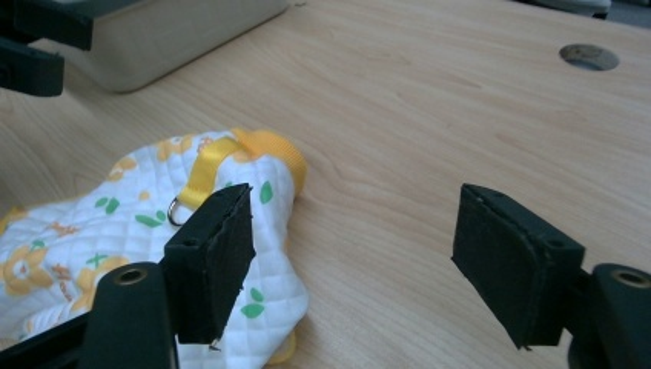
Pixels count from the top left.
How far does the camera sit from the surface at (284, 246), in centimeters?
The surface at (284, 246) sits about 16.0 centimeters away.
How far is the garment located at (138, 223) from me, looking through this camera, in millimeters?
It's 184 millimeters away.
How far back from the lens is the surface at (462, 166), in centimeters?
24.0 centimeters, roughly.
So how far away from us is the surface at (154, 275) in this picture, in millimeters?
Approximately 65 millimeters.
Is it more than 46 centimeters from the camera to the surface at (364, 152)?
No
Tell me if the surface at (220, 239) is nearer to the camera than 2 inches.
No
